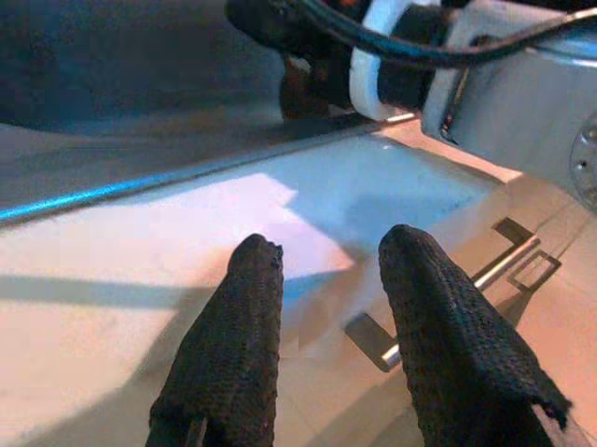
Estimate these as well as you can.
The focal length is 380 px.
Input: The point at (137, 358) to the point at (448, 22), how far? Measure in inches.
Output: 5.7in.
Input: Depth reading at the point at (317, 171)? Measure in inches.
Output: 6.2in.
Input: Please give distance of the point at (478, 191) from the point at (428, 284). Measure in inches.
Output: 4.6in.
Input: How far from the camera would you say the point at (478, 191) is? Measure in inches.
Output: 6.8in.
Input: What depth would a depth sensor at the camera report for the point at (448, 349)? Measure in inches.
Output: 2.4in.
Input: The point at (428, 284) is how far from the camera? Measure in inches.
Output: 2.9in.
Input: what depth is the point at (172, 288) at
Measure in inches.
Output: 4.0in.
